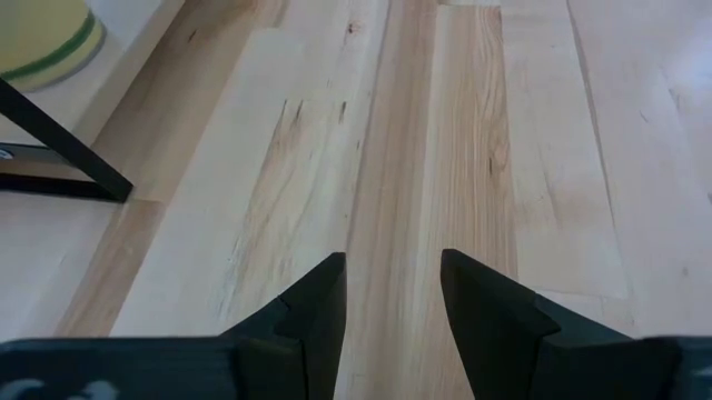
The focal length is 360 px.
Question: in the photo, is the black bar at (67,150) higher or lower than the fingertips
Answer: higher

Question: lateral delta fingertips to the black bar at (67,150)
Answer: left by 14.0 cm

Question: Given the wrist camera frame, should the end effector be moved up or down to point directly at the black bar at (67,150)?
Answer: up

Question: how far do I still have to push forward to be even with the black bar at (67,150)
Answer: around 6.0 cm

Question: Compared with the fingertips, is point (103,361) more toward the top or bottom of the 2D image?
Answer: bottom

